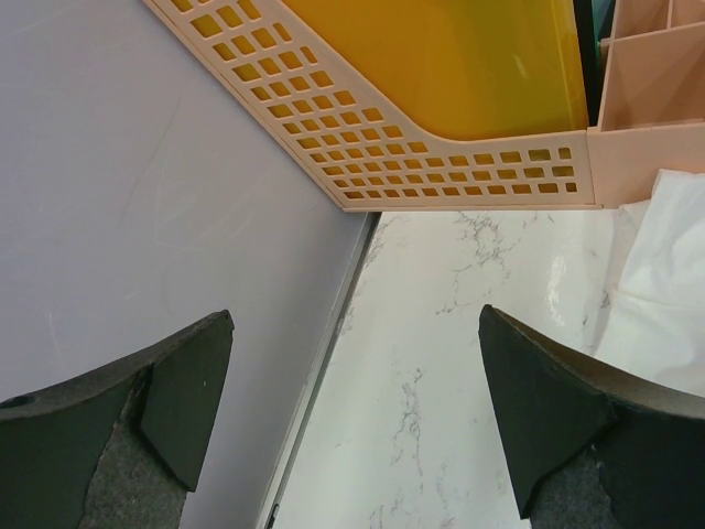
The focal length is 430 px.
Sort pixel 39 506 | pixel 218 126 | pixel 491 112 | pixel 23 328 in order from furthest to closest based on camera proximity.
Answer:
pixel 218 126, pixel 491 112, pixel 23 328, pixel 39 506

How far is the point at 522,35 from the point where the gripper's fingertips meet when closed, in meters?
0.195

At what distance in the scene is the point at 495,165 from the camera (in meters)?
0.337

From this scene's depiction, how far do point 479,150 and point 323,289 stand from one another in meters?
0.221

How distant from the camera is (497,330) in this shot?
130 mm

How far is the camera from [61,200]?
263mm

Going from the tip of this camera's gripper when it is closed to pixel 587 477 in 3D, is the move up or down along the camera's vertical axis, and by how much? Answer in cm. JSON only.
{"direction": "down", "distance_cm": 2.0}

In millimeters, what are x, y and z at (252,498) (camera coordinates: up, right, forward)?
(-220, -100, 405)

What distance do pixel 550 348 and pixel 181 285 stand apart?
11.61 inches

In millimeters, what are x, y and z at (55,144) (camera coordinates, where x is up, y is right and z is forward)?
(73, -183, 258)

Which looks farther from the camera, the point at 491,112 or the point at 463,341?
the point at 463,341

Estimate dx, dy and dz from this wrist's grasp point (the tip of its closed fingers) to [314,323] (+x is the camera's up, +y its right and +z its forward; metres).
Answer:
(-0.042, -0.045, 0.308)

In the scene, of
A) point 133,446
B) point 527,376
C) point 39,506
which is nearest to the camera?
point 39,506

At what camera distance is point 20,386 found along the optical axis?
0.831 feet

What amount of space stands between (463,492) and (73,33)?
391 mm

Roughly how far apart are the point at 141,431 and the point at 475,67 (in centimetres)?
26.4

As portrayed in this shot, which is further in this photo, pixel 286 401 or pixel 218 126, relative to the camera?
pixel 286 401

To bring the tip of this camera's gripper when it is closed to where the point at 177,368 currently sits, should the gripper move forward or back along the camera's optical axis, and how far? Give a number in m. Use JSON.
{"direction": "back", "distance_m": 0.045}

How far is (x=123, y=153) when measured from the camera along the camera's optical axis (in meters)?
0.291

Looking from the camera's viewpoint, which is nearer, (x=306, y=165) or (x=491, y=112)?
(x=491, y=112)

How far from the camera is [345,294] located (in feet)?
1.482

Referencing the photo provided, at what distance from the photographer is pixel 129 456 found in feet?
0.271

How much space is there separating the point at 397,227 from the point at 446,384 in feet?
0.544

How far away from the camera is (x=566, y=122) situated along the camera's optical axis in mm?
285

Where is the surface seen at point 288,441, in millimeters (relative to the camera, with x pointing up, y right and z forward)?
(-172, -69, 422)

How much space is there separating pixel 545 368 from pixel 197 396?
8.9 centimetres

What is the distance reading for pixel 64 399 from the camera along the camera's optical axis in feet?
0.241
